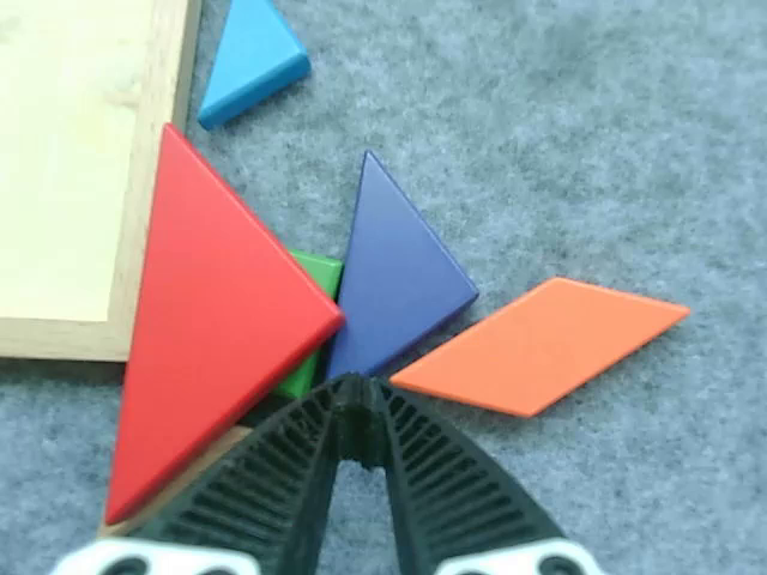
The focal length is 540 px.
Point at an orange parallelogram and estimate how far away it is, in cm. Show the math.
Location: (539, 346)
Edges: (513, 302), (569, 391)
Size in pixels = sqrt((569 - 513)^2 + (391 - 302)^2) = 105 px
True size: about 2.6 cm
Distance from the camera = focal length * true size / size in pixels = 540 * 2.6 / 105 = 13.4 cm
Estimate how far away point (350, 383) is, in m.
0.12
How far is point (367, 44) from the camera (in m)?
0.16
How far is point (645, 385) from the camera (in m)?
0.14
